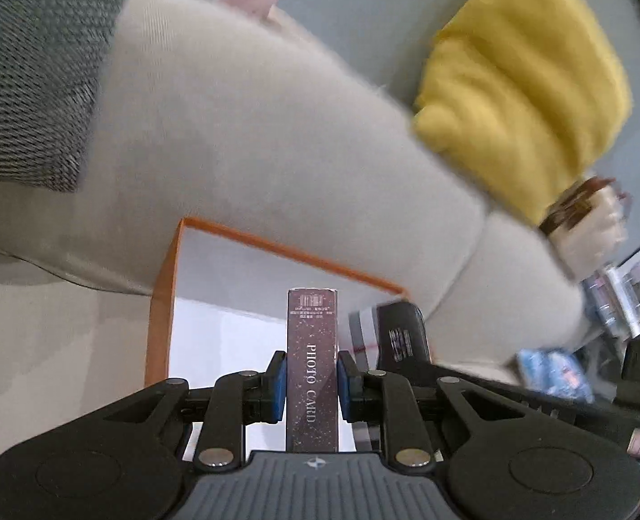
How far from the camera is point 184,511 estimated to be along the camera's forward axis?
0.041m

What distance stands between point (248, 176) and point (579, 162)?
569 mm

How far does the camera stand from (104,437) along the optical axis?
55mm

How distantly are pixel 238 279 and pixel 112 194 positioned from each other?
6.24 inches

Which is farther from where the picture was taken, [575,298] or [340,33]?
[575,298]

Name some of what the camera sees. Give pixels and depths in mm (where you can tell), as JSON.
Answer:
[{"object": "open orange box", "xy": [159, 321]}, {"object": "cream bag", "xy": [593, 222], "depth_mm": 595}, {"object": "beige sofa", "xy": [269, 159], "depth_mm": 317}, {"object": "houndstooth cushion", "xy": [31, 83]}, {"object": "yellow cushion", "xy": [526, 69], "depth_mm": 358}, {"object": "black case", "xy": [397, 335]}]

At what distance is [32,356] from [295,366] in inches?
10.79

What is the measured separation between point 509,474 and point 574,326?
109.7cm

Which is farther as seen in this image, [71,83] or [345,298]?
[345,298]

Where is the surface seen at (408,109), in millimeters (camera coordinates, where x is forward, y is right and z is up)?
(466, 135, 230)

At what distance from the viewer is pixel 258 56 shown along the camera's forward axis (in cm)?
27.5

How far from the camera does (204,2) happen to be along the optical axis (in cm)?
24.8

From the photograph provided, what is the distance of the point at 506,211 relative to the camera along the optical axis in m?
0.525

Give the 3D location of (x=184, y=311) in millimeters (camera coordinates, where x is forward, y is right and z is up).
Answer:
(339, -146, -54)

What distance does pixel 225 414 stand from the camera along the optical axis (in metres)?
0.075

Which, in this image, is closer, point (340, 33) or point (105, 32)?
point (105, 32)

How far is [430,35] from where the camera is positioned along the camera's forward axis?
0.405m

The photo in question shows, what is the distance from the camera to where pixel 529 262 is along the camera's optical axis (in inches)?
22.93
